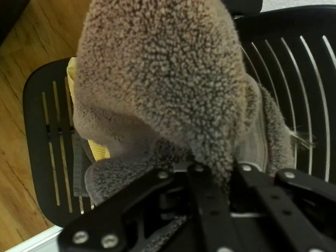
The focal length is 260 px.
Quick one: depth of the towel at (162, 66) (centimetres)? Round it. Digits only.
12
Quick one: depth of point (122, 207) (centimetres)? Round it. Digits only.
10
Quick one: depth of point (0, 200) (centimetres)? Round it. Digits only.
99
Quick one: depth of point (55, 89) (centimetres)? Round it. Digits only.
57
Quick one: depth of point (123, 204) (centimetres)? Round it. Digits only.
10
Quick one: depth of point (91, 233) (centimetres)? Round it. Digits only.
8
